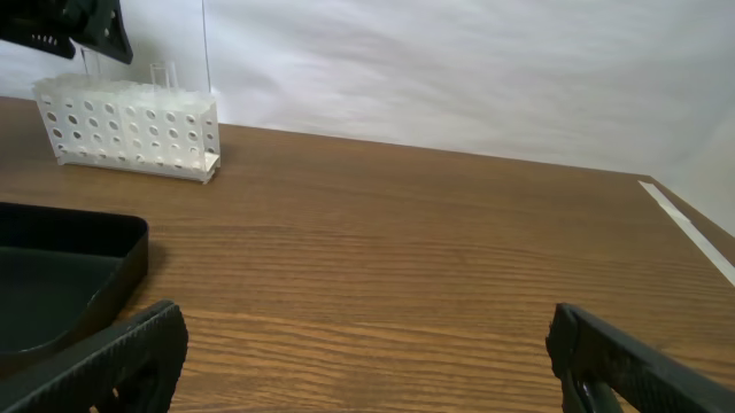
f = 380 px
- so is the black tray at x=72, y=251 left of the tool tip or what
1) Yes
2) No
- 1
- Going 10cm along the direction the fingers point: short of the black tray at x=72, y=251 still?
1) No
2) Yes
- 2
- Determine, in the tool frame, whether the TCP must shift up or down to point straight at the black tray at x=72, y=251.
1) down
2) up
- 1
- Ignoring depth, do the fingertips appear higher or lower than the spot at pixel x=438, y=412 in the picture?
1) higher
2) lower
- 1
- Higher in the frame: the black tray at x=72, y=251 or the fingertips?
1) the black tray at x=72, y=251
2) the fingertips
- 1
